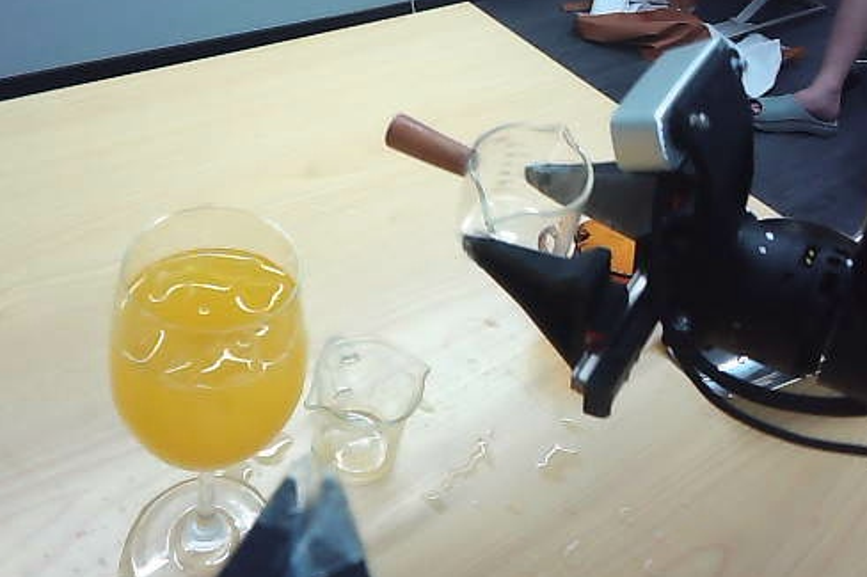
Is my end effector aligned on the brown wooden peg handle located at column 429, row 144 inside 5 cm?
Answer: No.
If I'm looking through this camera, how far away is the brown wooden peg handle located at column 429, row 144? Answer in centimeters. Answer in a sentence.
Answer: The estimated depth of the brown wooden peg handle located at column 429, row 144 from the camera is 39.9 cm.
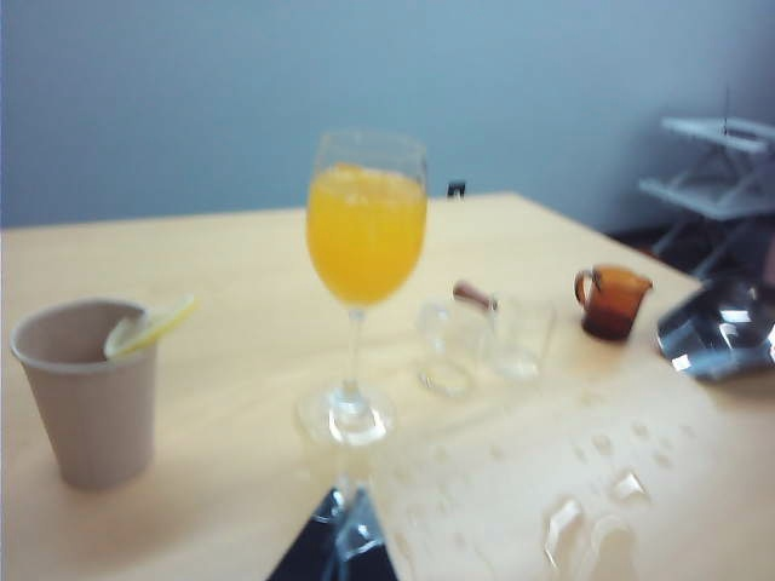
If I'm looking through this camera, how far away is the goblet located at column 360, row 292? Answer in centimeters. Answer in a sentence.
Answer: The estimated depth of the goblet located at column 360, row 292 from the camera is 34.0 cm.
